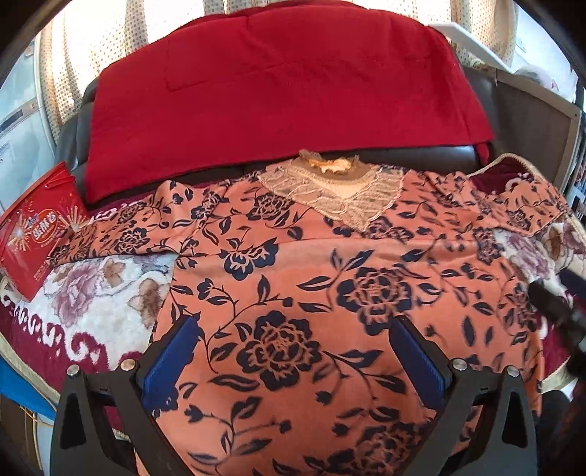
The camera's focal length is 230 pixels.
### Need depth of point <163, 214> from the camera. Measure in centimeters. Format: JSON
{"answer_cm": 34.1}

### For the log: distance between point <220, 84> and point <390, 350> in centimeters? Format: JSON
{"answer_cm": 62.0}

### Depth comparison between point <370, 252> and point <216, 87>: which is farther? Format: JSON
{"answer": "point <216, 87>"}

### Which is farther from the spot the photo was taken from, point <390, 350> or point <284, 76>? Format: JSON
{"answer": "point <284, 76>"}

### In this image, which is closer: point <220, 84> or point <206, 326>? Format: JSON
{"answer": "point <206, 326>"}

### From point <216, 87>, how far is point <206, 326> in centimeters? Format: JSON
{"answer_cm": 54.0}

